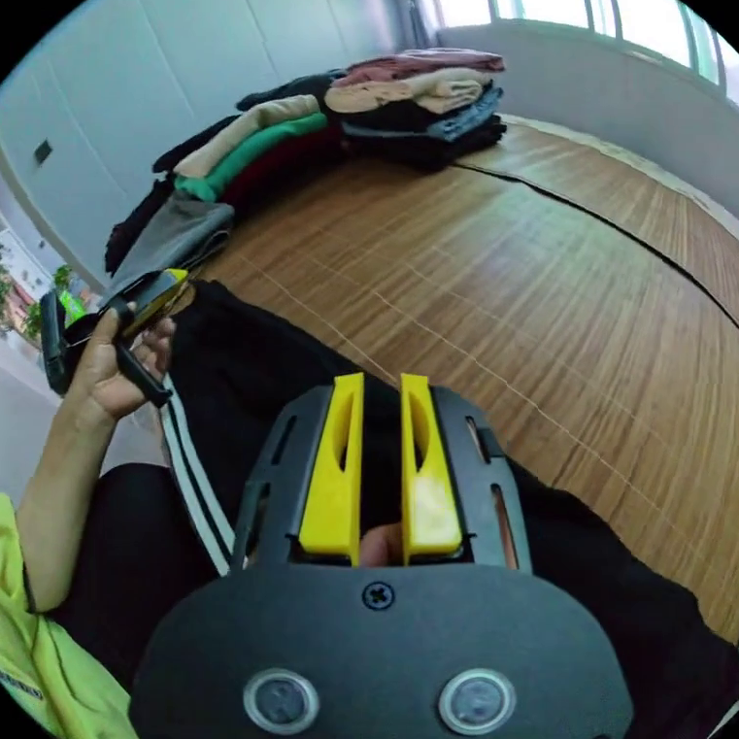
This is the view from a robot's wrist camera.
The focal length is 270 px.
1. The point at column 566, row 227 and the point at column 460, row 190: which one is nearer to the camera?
the point at column 566, row 227
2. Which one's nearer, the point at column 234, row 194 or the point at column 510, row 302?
the point at column 510, row 302
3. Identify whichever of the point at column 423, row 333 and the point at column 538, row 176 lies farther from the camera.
the point at column 538, row 176
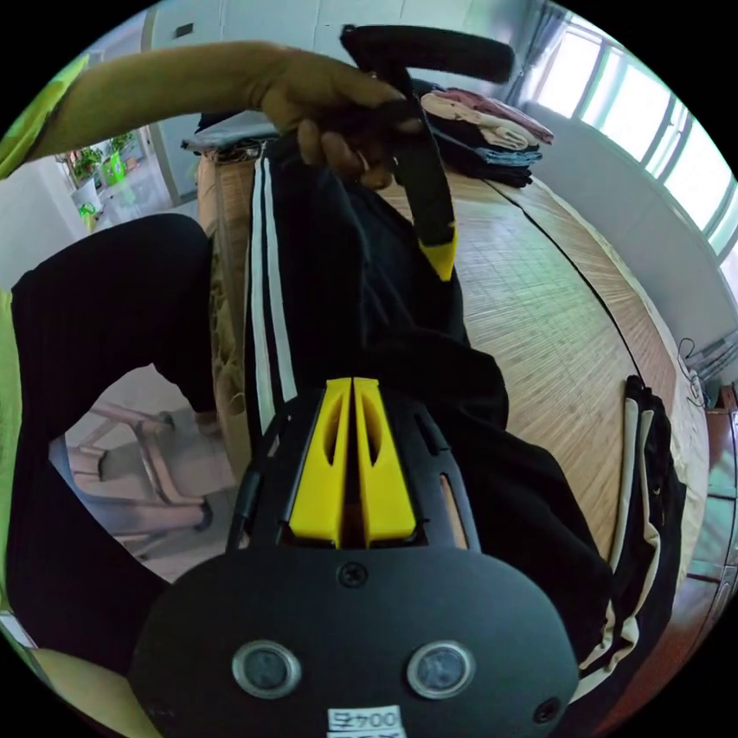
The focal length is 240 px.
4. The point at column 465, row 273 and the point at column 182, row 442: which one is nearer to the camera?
the point at column 465, row 273
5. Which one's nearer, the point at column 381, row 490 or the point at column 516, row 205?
the point at column 381, row 490
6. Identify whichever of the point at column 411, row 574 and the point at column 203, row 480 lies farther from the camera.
the point at column 203, row 480
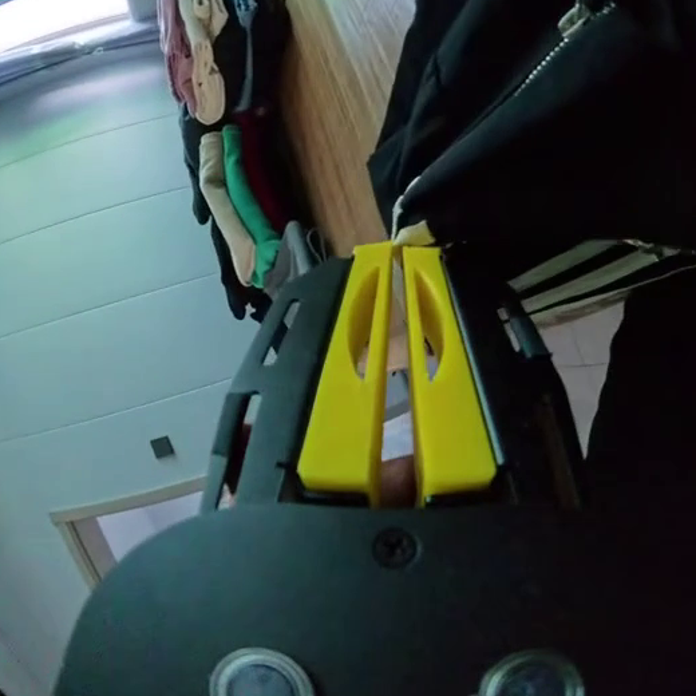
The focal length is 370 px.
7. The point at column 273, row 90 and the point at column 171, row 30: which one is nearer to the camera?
the point at column 171, row 30
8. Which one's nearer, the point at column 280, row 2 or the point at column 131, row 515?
the point at column 280, row 2
